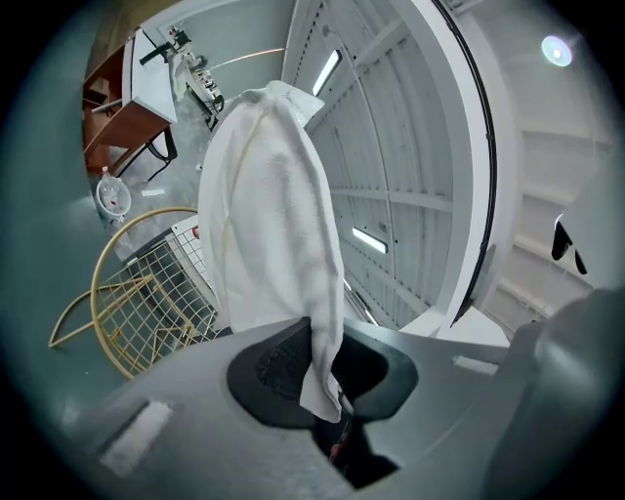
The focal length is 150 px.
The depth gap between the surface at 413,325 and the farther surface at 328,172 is 2.51 meters.
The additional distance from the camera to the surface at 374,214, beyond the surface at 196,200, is 0.92 meters.
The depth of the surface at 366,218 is 3.23 meters.
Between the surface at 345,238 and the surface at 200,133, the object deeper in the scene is the surface at 345,238.
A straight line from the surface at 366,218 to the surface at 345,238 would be 1.92 meters long.
